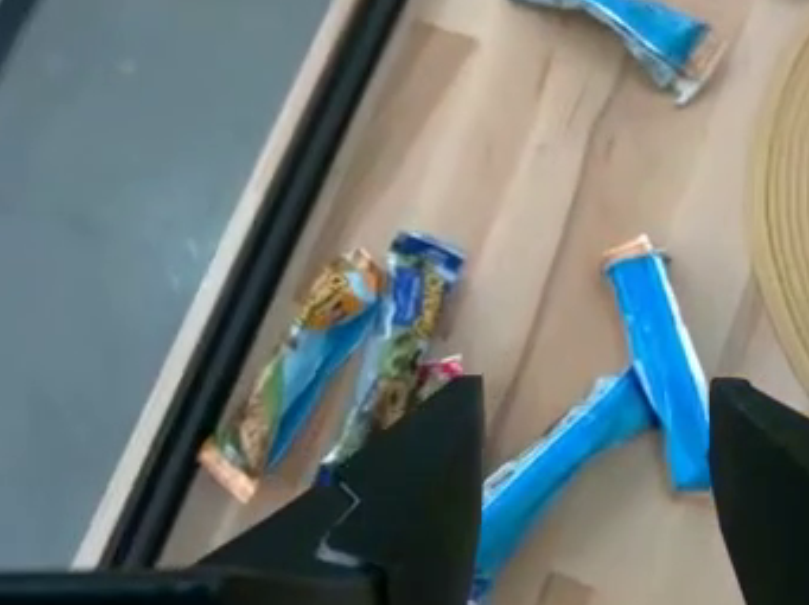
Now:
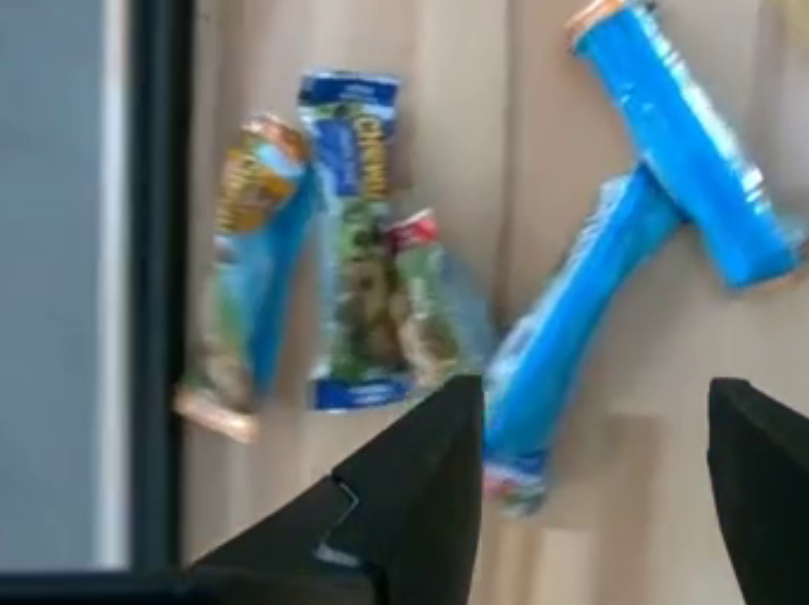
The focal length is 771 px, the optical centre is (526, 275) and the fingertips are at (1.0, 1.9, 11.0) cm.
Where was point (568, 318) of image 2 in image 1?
[542, 472]
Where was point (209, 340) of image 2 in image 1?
[253, 403]
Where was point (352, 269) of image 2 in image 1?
[385, 383]
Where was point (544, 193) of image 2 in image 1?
[551, 372]
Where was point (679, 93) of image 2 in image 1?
[673, 325]
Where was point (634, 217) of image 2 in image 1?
[616, 406]
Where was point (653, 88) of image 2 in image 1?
[654, 316]
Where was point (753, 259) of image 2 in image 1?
[699, 468]
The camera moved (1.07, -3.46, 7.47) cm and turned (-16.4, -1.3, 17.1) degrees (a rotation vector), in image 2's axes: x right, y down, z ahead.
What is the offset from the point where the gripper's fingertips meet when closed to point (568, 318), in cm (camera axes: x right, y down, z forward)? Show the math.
Same point in image 1: (542, 472)
Lens distortion: small
Corrected for the turn = (542, 472) rotated by (16.4, 1.3, -17.1) degrees = (582, 235)
Parallax in y = 235 - 318 = -83 px
Pixels from centre = 235 - 275 = -40 px
Depth = (focal length × move down - pixels from centre × move ahead) / parallax = (771 × (-3.46) - (-40) × 7.47) / (-83) = (-2667.66 - (-298.8)) / (-83) = -2368.86 / (-83) = 28.5 cm
Right of the camera = (x - centre x) × depth / focal length = (568 - 526) × 28.5 / 771 = 1.6 cm
Down from the camera = (y - centre y) × depth / focal length = (318 - 275) × 28.5 / 771 = 1.6 cm
Offset = (right, down, depth) - fingertips = (1.6, 1.6, 28.5) - (1.0, 1.9, 11.0) = (0.6, -0.3, 17.5) cm
Between the fingers? no
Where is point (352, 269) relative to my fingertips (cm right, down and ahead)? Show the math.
Same point in image 1: (385, 383)
Lens distortion: small
Corrected for the turn = (385, 383) rotated by (16.4, 1.3, -17.1) degrees = (409, 198)
Parallax in y = 198 - 269 = -71 px
Pixels from centre = 198 - 275 = -77 px
Depth = (focal length × move down - pixels from centre × move ahead) / parallax = (771 × (-3.46) - (-77) × 7.47) / (-71) = (-2667.66 - (-575.19)) / (-71) = -2092.47 / (-71) = 29.5 cm
Right of the camera = (x - centre x) × depth / focal length = (352 - 526) × 29.5 / 771 = -6.7 cm
Down from the camera = (y - centre y) × depth / focal length = (269 - 275) × 29.5 / 771 = -0.2 cm
Offset = (right, down, depth) - fingertips = (-6.7, -0.2, 29.5) - (1.0, 1.9, 11.0) = (-7.7, -2.1, 18.5) cm
Between the fingers? no
